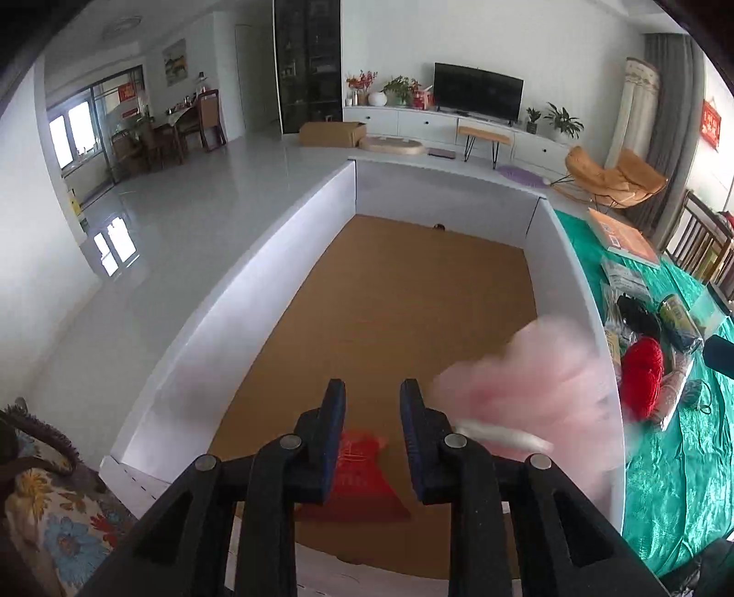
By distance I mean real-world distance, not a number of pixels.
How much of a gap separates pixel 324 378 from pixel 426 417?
0.570 feet

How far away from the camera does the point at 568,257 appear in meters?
0.238

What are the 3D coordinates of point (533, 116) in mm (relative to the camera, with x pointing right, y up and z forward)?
(1579, 1927, 1895)

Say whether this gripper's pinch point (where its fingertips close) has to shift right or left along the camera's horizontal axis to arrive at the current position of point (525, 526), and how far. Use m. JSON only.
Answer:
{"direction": "right", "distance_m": 0.041}

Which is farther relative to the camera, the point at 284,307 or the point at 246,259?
the point at 284,307

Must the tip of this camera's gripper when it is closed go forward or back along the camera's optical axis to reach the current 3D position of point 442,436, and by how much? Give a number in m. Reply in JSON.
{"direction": "back", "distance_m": 0.050}

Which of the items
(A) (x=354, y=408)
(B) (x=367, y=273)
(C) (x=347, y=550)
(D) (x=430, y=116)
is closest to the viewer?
(C) (x=347, y=550)

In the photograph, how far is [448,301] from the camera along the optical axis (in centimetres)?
31.8

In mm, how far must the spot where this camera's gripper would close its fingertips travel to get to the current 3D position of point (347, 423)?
108

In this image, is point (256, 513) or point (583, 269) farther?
point (583, 269)

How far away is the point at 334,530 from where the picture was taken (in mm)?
161

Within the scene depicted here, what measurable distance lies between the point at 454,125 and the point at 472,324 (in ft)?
8.859

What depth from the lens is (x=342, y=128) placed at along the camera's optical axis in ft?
7.400

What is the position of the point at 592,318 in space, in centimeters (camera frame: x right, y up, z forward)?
(18.1, -0.3, 18.0)

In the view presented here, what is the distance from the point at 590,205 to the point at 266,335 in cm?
263.9

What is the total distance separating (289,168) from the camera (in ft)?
7.014

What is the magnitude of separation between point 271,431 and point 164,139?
438.8 centimetres

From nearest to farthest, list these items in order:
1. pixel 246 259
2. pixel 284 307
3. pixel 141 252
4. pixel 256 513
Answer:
pixel 256 513, pixel 246 259, pixel 284 307, pixel 141 252

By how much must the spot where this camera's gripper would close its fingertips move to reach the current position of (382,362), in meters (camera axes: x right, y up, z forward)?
(0.011, -0.009, 0.133)

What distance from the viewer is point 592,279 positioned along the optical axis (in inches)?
14.46

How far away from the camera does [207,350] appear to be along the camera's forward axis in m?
0.177

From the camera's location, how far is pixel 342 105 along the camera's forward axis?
236.3 cm

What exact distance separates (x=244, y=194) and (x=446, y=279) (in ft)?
6.693

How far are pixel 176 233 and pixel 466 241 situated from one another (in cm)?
193.2

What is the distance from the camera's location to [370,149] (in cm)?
232.6

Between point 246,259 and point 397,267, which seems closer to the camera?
point 246,259

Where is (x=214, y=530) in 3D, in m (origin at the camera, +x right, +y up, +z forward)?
(-0.040, -0.055, 0.048)
